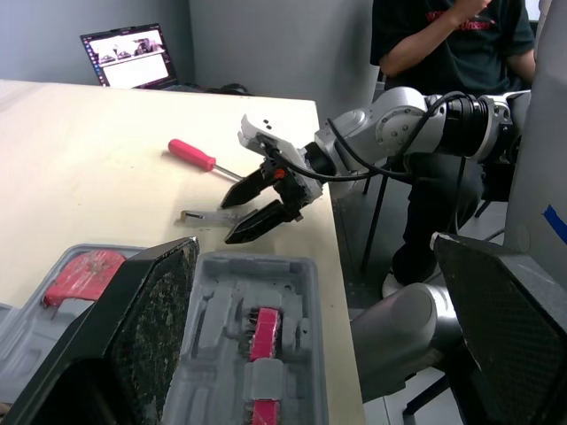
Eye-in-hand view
What depth does the camera see pixel x=340, y=413 at? Tell me briefly. -> It's roughly 0.245 metres from the lens.
Which of these two is further from the camera: pixel x=160, y=328, pixel x=453, y=142? Tell me briefly. -> Pixel x=453, y=142 is farther.
Okay, pixel x=81, y=217 versus pixel x=500, y=359: which one's closer to the camera? Tell me briefly. -> Going with pixel x=500, y=359.
How far back is pixel x=518, y=169 relative to pixel x=544, y=404, as seen by the camera? Tell me briefly. -> By about 0.226 metres.
Give me the direct distance from pixel x=453, y=142 to pixel x=518, y=169. Tell me briefly. -> ~0.072 metres
